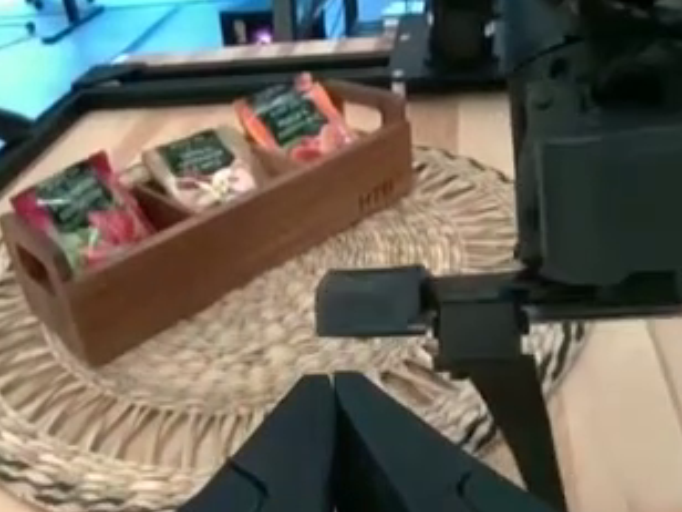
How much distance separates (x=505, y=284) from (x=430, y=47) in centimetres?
48.7

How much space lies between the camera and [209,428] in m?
0.311

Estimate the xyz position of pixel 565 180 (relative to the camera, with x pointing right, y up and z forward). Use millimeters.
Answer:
(50, 17, 168)

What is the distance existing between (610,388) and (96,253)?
25.7 cm

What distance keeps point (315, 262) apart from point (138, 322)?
0.366 feet

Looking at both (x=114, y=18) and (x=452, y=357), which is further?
(x=114, y=18)

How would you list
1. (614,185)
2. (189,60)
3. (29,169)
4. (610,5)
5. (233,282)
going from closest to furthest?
(614,185) < (610,5) < (233,282) < (29,169) < (189,60)

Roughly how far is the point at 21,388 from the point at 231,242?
0.132 meters

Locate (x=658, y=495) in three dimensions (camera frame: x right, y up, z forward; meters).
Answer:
(0.117, -0.089, 0.275)

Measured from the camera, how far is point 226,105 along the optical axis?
2.224 ft

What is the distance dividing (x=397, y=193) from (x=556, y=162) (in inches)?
11.96

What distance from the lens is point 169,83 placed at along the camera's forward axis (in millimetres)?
703

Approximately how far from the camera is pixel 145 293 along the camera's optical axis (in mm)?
358

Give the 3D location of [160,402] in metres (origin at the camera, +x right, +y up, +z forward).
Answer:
(-0.085, -0.069, 0.329)

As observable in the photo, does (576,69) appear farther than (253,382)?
No

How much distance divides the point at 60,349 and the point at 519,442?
0.253 meters

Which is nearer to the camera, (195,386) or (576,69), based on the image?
(576,69)

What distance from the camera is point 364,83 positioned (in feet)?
2.150

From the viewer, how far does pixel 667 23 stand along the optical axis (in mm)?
199

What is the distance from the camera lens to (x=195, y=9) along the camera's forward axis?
13.969ft

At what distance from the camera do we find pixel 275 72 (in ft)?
2.314

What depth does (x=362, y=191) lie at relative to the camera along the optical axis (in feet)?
1.473

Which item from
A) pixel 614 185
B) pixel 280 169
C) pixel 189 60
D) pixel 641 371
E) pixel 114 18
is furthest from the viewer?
pixel 114 18
